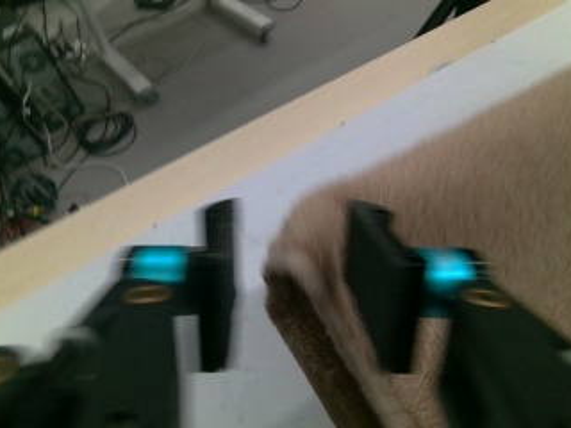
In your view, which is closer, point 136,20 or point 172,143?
point 172,143

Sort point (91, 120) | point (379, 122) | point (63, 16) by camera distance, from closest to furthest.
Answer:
1. point (379, 122)
2. point (91, 120)
3. point (63, 16)

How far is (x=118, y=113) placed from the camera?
4.680ft

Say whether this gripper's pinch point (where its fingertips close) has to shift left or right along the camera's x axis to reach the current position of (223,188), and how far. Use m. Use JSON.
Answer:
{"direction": "left", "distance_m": 0.056}

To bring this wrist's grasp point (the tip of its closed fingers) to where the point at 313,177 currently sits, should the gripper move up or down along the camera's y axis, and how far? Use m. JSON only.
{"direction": "up", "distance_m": 0.039}

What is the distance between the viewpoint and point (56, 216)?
3.810ft

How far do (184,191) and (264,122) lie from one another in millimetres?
116

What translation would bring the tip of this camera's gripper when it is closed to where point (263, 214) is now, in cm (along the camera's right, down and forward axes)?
(-2.0, -0.7, 20.6)

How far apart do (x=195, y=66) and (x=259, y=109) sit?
400mm

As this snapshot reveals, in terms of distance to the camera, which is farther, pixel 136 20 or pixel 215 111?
pixel 136 20

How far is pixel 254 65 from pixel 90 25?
767 millimetres

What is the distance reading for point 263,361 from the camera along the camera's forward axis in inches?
9.88

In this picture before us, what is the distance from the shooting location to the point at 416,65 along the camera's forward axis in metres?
0.439

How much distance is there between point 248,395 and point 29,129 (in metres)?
1.399

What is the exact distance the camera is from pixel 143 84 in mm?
1415

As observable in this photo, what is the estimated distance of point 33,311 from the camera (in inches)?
11.11

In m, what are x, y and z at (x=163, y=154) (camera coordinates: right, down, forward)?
(-0.417, -0.203, 1.288)

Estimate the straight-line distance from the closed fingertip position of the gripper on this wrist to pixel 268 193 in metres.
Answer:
0.221

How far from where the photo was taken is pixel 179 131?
1348 millimetres

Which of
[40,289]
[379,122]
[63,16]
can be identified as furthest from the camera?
[63,16]

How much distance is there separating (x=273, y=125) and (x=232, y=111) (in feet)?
3.415

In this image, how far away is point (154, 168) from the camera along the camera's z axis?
4.091 feet

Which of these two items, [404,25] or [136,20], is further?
[136,20]

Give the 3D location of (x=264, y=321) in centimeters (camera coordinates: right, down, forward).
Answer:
(-1.5, 7.4, 26.6)

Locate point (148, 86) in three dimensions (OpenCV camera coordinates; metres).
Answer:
(-0.511, -0.477, 1.409)

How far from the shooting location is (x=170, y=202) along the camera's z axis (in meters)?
0.342

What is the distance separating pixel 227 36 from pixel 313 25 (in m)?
0.371
